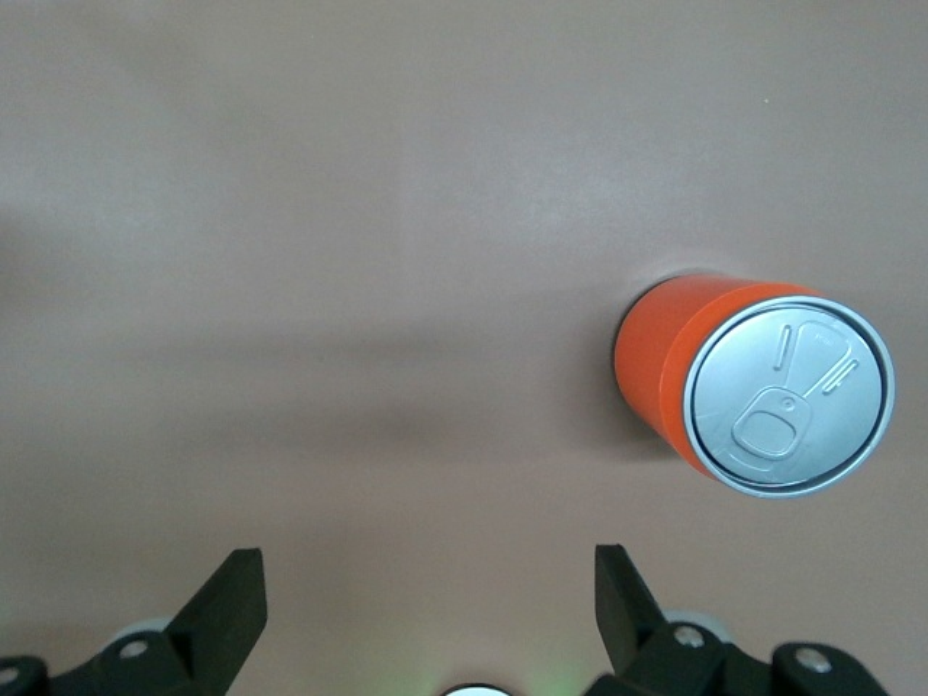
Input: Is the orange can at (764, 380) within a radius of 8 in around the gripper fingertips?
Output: no
